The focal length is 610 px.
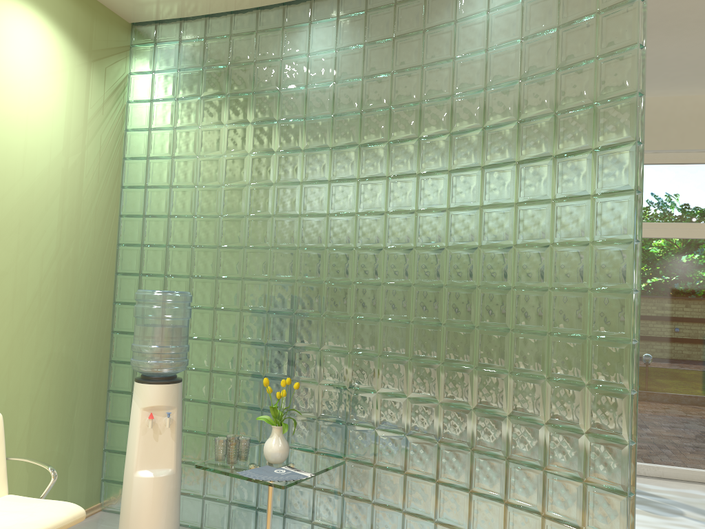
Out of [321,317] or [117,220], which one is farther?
[117,220]

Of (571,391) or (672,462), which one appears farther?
(672,462)

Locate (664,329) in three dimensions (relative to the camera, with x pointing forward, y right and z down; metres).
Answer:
(5.66, 2.89, 0.60)

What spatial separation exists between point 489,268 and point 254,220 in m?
1.58

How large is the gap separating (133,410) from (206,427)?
727mm

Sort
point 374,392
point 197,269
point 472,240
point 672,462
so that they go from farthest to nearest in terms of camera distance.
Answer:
point 672,462
point 197,269
point 374,392
point 472,240

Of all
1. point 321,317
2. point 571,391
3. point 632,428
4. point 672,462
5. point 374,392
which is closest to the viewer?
point 632,428

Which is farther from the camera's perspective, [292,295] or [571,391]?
[292,295]

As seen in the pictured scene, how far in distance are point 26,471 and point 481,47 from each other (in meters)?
3.43

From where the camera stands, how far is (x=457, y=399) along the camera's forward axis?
306cm

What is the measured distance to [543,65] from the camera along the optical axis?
112 inches

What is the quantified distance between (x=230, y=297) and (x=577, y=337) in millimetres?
2163

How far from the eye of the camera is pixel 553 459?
2669 mm

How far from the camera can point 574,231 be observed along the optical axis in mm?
2660

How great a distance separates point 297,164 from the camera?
375 centimetres

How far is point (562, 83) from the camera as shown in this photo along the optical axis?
9.05 ft

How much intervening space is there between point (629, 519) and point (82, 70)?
3838 mm

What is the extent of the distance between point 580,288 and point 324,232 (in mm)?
1554

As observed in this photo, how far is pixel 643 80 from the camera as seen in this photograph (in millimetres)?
2489

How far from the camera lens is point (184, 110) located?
162 inches

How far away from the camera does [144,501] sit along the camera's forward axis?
125 inches

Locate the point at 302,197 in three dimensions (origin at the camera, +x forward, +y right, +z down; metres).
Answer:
(3.71, -0.30, -0.41)

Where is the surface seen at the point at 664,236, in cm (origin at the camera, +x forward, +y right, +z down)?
(569, 290, -26)
